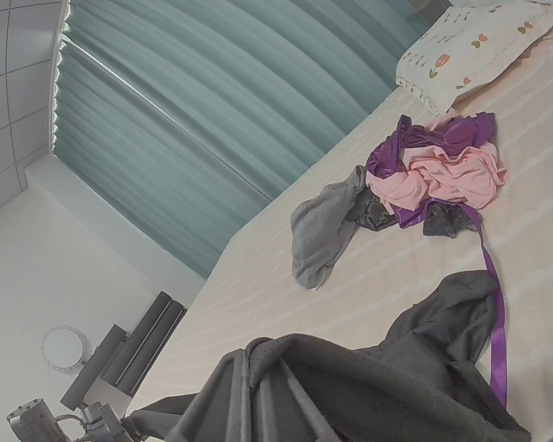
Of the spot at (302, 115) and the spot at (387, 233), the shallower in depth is the spot at (387, 233).
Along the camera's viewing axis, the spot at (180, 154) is 1.95m out.
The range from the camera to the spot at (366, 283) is 0.41m.
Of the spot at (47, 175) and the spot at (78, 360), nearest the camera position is the spot at (78, 360).
